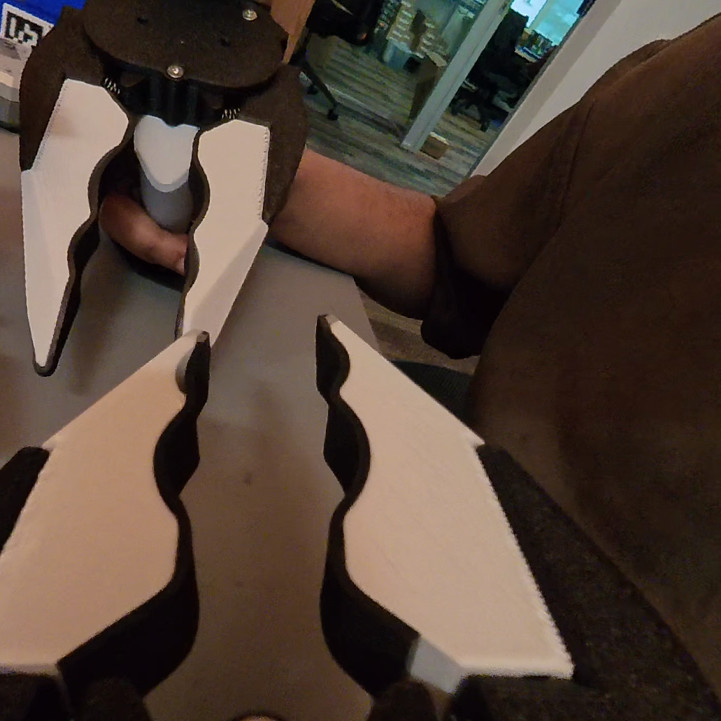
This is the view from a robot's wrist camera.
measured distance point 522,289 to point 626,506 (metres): 0.141
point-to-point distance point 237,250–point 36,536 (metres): 0.127
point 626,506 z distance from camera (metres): 0.242
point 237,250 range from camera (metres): 0.182
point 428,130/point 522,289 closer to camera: point 522,289
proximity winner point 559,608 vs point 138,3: point 559,608
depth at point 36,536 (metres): 0.070
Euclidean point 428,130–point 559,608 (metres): 4.280
